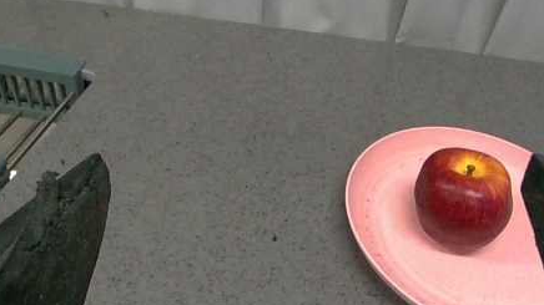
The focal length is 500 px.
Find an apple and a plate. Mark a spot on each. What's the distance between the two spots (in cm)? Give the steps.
Apple: pixel (463, 189), depth: about 38.8 cm
Plate: pixel (488, 293), depth: about 39.2 cm
Offset across the image: about 8.6 cm
Depth offset = 39.2 - 38.8 = 0.4 cm
Total distance = sqrt(offset across the image^2 + depth offset^2) = sqrt(8.6^2 + 0.4^2) = 8.6 cm
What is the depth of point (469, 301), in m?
0.385
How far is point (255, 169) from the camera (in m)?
0.503
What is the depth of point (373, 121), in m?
0.577
